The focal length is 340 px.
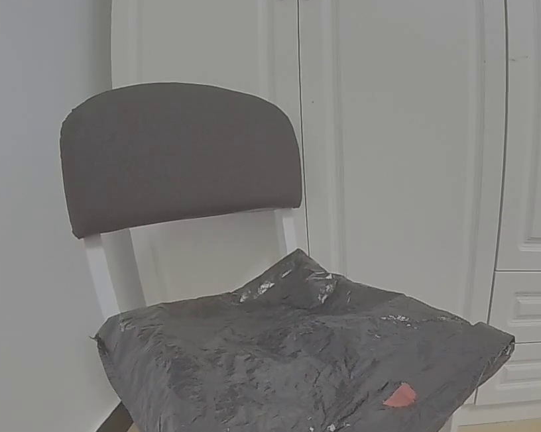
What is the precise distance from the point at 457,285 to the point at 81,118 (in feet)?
2.38

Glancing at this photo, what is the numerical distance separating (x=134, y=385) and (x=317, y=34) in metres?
0.65

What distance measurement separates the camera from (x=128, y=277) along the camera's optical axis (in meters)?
0.78

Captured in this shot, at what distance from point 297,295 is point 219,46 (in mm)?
506

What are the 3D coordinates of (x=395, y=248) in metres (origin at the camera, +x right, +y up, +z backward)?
(0.250, -0.058, -0.669)

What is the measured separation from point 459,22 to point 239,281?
0.69m

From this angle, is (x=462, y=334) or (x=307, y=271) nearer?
(x=462, y=334)

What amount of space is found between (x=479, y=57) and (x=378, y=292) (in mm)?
504

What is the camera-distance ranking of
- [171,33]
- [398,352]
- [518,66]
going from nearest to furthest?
[398,352] → [518,66] → [171,33]

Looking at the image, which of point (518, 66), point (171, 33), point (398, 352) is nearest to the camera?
point (398, 352)

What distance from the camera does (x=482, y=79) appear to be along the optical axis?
0.59 meters

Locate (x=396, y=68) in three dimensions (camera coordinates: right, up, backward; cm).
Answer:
(22.0, 29.0, -63.0)

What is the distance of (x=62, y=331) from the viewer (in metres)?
0.80

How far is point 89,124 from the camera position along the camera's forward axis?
477mm

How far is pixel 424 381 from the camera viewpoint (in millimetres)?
273

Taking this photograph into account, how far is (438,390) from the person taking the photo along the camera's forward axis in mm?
260

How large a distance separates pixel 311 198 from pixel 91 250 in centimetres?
40.1

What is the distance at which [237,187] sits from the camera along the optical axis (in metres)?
0.59

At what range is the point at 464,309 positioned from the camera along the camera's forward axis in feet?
2.14

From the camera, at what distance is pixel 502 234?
615 millimetres

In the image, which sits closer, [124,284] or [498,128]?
[498,128]

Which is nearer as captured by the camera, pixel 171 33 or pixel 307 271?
pixel 307 271

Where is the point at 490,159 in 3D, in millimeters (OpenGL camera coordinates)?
(420, 137, -607)
